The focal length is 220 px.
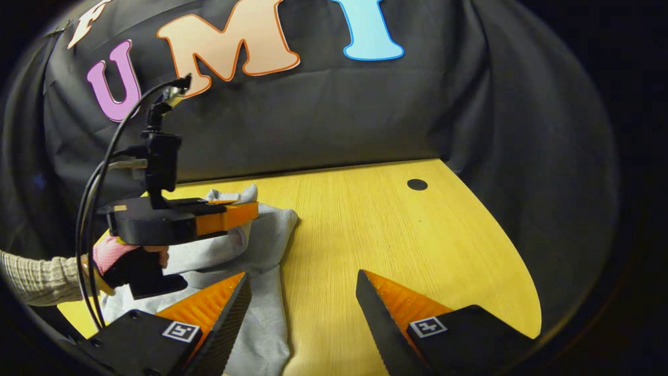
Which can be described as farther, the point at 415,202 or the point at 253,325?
the point at 415,202

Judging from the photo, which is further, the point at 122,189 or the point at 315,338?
the point at 122,189

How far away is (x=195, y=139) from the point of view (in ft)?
1.722

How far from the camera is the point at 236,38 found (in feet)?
1.232

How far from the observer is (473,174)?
674mm

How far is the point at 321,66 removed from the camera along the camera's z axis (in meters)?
0.460

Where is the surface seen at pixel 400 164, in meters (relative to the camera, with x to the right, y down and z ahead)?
(0.204, -0.081, 0.624)

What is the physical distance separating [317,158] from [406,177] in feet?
0.833

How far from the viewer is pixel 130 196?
0.581m

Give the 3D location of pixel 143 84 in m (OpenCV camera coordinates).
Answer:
(-0.547, -0.361, 0.367)

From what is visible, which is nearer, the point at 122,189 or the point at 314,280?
the point at 314,280

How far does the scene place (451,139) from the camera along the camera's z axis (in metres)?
0.610

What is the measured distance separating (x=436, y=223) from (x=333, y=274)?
23.6cm

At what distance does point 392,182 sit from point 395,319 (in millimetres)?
480

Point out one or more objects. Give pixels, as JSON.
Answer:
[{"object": "ribbed sleeve", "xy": [32, 278]}]

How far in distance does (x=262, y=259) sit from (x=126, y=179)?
741 mm

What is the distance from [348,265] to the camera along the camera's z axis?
0.330m

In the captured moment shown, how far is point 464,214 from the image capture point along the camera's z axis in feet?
1.325
